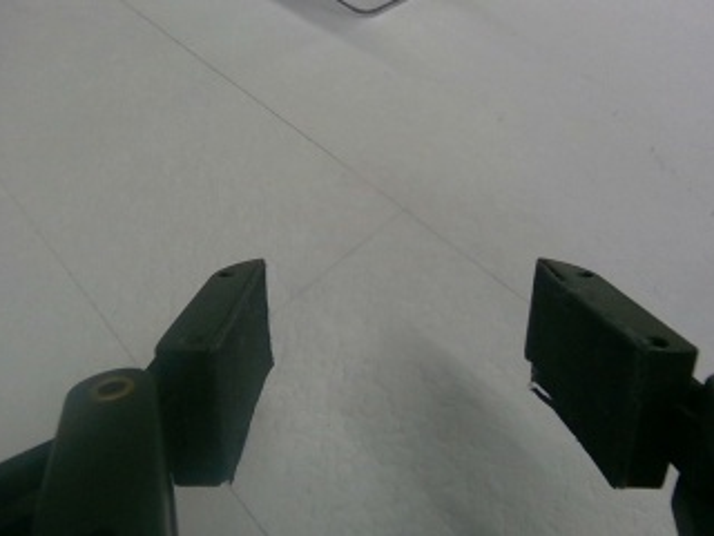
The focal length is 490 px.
The spot at [413, 249] has a depth from the camera of 16 cm.
The camera is separated from the spot at [552, 438] by 13 cm.
Between the spot at [277, 168] and the spot at [103, 27], the lens is nearest to the spot at [277, 168].
The image puts the spot at [81, 103] at a depth of 20 cm.
The spot at [351, 32] sits 23 cm from the camera.
